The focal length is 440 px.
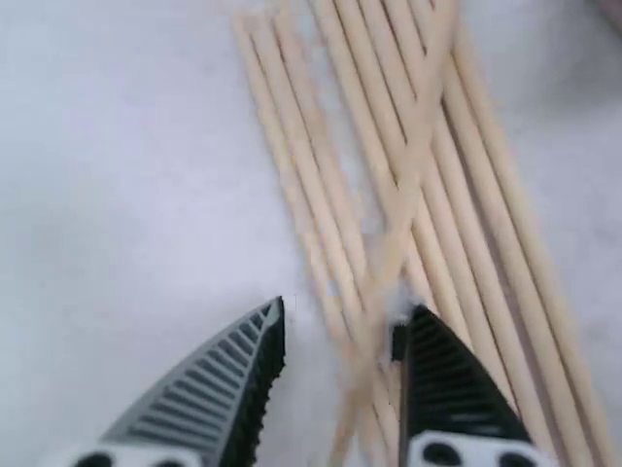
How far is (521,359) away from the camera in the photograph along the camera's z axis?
0.401ft

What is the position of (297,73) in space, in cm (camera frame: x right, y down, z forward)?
(-0.4, -4.6, 12.6)

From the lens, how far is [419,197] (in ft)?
0.404

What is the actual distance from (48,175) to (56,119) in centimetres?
1.8

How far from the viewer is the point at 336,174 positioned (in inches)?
4.98

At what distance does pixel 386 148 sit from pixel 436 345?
55 mm

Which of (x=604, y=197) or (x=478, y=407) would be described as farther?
(x=604, y=197)

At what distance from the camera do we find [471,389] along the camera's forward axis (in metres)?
0.090

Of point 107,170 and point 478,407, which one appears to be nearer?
point 478,407

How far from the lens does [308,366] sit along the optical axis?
0.134 meters

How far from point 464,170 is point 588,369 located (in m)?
0.064

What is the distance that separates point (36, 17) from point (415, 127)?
0.118 meters

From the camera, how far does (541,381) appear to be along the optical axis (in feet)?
0.405

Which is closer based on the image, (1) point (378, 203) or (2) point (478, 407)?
(2) point (478, 407)

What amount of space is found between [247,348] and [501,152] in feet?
0.275

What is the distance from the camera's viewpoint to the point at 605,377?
0.120m

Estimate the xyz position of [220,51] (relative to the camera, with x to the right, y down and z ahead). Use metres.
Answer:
(-0.026, -0.052, 0.126)

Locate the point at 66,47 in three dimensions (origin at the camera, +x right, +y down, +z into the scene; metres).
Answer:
(-0.074, -0.056, 0.133)

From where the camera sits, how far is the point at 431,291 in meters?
0.126

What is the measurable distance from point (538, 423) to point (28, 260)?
0.531 feet

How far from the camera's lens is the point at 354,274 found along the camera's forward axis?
0.421 ft
